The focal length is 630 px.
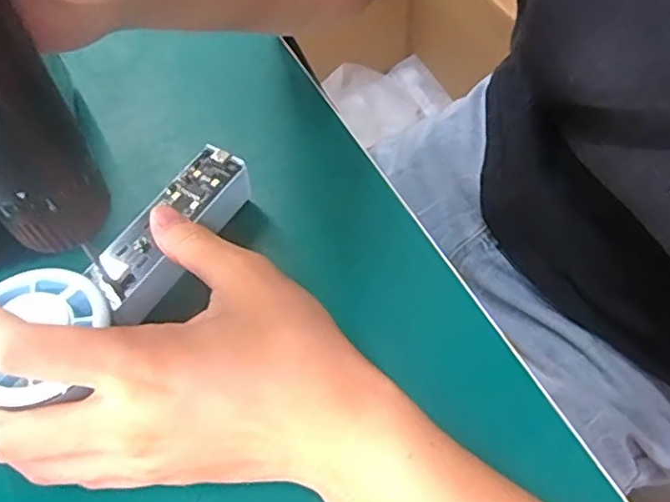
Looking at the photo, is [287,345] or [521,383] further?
[521,383]

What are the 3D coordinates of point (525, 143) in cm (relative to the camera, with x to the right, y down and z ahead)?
(14.6, -8.3, 47.5)

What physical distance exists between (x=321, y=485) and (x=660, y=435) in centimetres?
31.4

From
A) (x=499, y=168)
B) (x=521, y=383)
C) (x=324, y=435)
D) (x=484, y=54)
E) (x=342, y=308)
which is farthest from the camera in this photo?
(x=484, y=54)

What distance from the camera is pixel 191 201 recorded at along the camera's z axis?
301 millimetres

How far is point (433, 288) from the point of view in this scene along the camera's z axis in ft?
1.06

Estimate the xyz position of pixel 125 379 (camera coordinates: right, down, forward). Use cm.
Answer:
(-7.3, 4.5, 22.2)

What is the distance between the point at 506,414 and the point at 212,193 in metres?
0.17

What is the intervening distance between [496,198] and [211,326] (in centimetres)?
30.6

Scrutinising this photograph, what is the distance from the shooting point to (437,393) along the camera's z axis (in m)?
0.28

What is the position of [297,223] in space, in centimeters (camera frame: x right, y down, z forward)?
(-2.0, -1.5, 33.7)

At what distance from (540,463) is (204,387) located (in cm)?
13.8

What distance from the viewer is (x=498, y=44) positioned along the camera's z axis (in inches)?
40.81

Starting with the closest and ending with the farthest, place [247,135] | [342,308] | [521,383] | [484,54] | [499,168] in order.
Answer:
1. [521,383]
2. [342,308]
3. [247,135]
4. [499,168]
5. [484,54]

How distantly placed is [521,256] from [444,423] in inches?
8.89

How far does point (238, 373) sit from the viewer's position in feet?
0.75

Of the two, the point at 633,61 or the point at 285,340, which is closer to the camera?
the point at 285,340

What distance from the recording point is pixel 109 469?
0.24 meters

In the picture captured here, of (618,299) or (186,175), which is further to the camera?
(618,299)

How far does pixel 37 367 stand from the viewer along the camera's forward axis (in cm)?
21.6

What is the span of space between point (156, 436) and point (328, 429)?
6.2 cm

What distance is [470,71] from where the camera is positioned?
104.9 cm

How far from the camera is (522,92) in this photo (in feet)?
1.62
